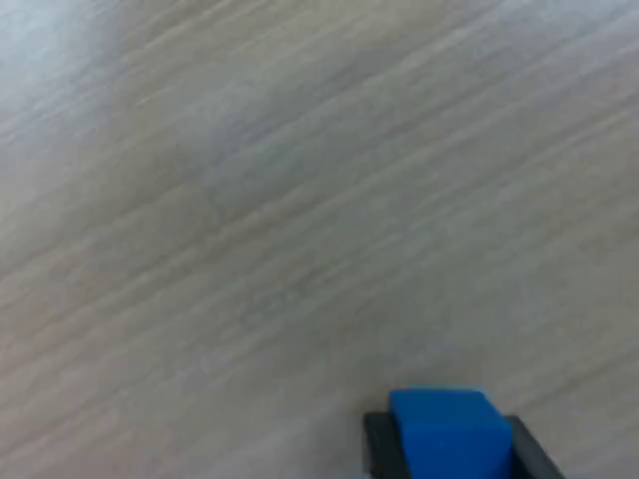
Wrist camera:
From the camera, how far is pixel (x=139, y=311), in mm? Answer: It's roughly 176 mm from the lens.
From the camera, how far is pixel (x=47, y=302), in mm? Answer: It's roughly 175 mm from the lens.
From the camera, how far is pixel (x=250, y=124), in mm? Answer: It's roughly 170 mm from the lens.
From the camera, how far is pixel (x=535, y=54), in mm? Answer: It's roughly 169 mm from the lens.
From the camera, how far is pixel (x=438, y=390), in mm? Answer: It's roughly 172 mm from the lens.
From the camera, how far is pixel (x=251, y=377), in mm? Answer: It's roughly 179 mm from the lens.
